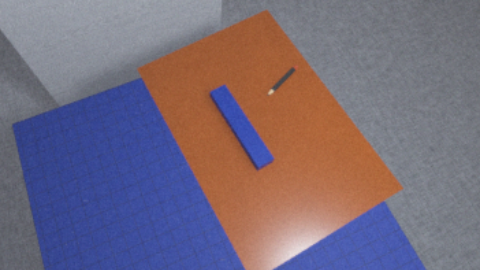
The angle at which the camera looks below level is 68°.
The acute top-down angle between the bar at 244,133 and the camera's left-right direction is 59°.
